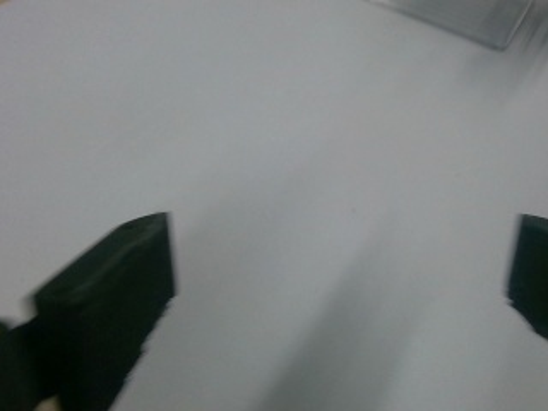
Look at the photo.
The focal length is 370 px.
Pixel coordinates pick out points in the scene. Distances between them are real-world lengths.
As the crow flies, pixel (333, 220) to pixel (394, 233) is 3.6 centimeters.
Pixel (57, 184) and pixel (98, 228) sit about 4.2 centimeters from each other.
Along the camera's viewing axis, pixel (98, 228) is 20.7 centimeters out.
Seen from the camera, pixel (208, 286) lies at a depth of 18.9 centimeters.
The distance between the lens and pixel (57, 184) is 22.3 centimeters.
